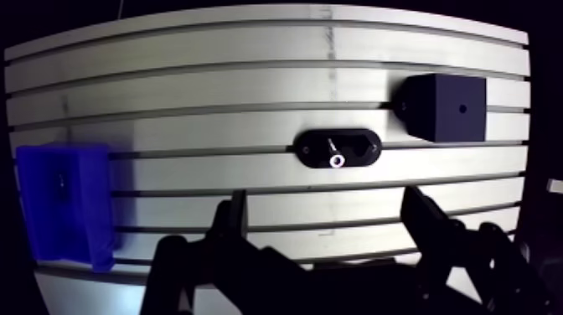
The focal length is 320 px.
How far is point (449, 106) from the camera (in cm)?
30.4
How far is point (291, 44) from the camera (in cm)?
35.7
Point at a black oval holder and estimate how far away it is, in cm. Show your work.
Location: (338, 148)
Edge pixels: (288, 148), (382, 148)
Size in pixels = 382 − 288 = 94 px
Real size ≈ 11.4 cm
Depth = focal length × real size / size in pixels = 320 × 11.4 / 94 = 38.8 cm
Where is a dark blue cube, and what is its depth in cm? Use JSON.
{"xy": [444, 107], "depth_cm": 30.4}
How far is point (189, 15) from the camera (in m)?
0.347
